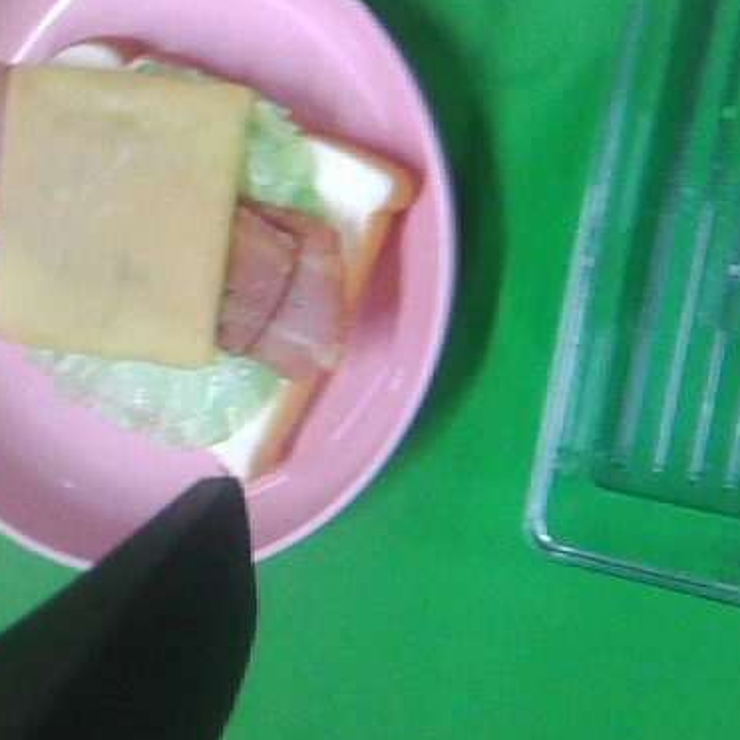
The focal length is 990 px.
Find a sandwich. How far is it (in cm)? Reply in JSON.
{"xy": [185, 241], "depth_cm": 29.9}
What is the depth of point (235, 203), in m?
0.297
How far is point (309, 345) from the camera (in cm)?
29.5
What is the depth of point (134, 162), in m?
0.303
